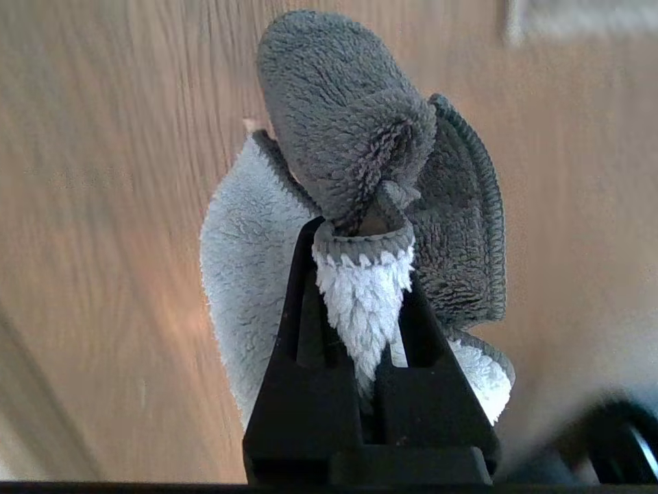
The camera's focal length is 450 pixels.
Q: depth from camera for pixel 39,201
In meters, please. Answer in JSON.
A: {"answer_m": 0.314}
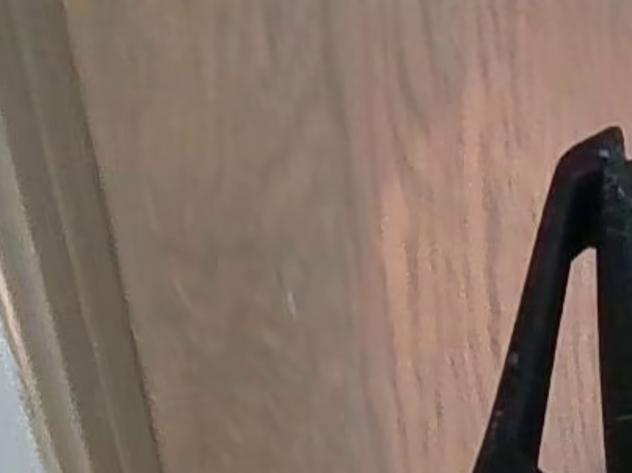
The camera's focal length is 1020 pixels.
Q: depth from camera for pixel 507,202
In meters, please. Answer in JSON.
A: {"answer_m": 0.475}
